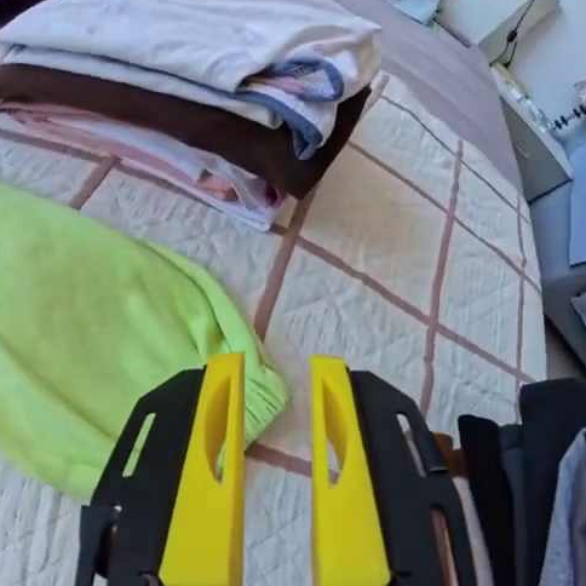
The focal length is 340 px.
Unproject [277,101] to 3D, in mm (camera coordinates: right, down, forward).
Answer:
(-9, -127, 212)

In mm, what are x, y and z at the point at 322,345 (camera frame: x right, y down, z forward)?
(27, 46, 303)

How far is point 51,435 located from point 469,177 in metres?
0.690

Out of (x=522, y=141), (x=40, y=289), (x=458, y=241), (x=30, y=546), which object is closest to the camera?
(x=30, y=546)

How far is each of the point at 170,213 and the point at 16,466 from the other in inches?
9.31

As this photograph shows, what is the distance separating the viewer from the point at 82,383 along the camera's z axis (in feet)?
0.655

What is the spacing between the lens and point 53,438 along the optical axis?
6.82 inches

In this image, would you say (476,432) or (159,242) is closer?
(476,432)

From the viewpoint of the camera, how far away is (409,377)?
330mm

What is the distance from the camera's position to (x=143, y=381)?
21.8 centimetres

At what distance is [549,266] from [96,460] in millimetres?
1773

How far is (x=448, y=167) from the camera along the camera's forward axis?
550mm

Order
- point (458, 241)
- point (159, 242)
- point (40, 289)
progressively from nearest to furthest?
point (40, 289) → point (159, 242) → point (458, 241)

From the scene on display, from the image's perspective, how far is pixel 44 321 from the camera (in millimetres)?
203

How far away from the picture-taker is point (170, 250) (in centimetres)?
27.1

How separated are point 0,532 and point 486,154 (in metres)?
0.942

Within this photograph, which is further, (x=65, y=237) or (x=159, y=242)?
(x=159, y=242)

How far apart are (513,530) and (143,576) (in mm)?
212

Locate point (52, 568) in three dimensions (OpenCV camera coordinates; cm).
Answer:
(-16.6, 16.8, 13.8)

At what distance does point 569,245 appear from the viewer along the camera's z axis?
4.214ft

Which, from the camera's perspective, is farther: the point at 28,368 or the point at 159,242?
the point at 159,242

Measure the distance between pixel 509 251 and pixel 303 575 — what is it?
587mm

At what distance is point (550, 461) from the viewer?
0.468 ft
